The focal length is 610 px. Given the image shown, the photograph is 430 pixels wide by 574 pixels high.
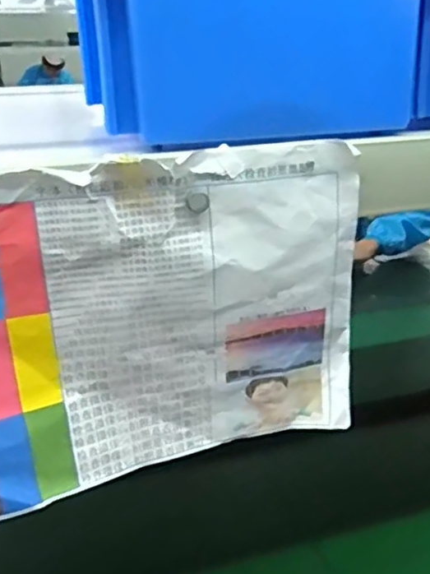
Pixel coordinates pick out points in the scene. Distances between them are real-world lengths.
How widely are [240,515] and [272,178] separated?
52.4cm

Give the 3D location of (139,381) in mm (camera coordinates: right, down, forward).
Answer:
(-50, 63, 411)

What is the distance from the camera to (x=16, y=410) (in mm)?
380

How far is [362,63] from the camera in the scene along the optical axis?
15.96 inches

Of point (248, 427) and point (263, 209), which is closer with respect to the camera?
point (263, 209)

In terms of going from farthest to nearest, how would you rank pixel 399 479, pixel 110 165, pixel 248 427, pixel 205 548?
1. pixel 399 479
2. pixel 205 548
3. pixel 248 427
4. pixel 110 165

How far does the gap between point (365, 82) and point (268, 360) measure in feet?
0.671

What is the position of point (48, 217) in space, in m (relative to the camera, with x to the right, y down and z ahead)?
(-0.094, -0.039, 0.353)

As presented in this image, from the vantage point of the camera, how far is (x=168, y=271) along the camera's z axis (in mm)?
382

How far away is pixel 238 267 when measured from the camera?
0.392m

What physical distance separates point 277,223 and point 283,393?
133mm

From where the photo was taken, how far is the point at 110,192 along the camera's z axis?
1.167 feet

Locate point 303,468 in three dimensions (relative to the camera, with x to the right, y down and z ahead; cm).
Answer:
(12.8, 26.1, 88.0)

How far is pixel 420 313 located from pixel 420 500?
66.0 cm

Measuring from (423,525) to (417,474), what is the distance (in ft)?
0.464

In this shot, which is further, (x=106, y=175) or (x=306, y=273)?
(x=306, y=273)

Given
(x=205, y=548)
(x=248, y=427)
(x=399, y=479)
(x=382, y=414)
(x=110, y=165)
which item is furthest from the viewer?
(x=382, y=414)

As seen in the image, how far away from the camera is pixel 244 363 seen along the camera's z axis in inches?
16.86

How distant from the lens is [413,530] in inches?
27.12

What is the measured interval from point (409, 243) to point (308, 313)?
3.974ft

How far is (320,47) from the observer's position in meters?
0.398

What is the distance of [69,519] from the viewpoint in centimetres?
78.9

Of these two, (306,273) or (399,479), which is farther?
(399,479)
